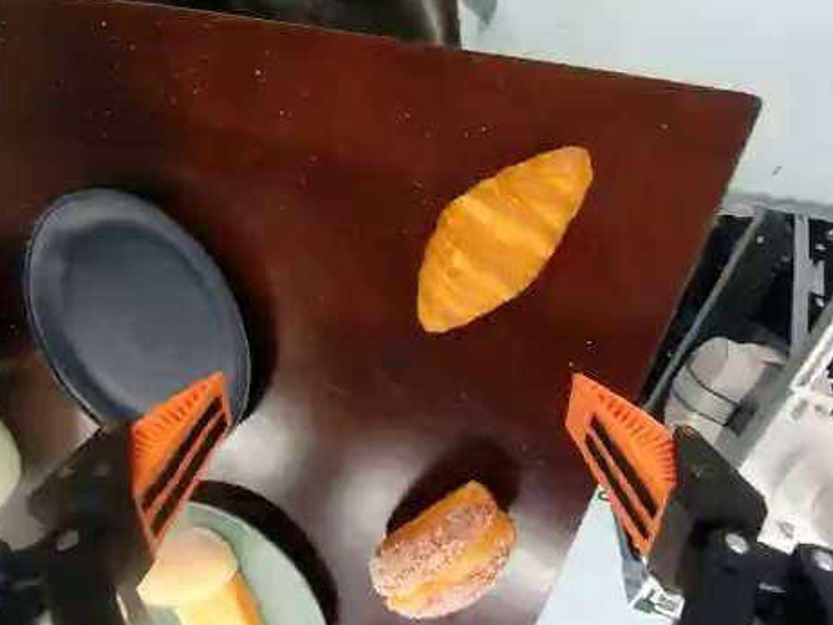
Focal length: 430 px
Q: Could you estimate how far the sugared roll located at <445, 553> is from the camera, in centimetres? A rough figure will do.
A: 30 centimetres
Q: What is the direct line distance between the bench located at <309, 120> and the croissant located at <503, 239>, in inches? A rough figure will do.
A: 6 inches
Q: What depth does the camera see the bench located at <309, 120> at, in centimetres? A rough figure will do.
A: 30 centimetres
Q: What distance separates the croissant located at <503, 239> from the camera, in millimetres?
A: 242 millimetres
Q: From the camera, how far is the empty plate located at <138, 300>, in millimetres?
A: 390 millimetres
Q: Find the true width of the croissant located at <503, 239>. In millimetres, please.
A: 65 millimetres
